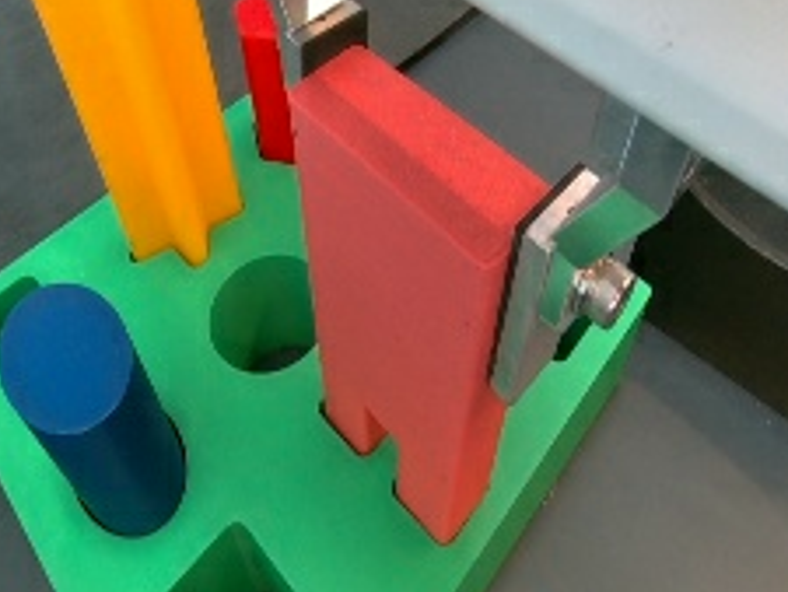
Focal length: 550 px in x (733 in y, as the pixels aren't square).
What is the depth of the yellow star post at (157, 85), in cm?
20.4
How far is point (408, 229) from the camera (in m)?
0.123
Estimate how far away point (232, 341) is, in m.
0.262
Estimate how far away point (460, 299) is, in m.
0.119
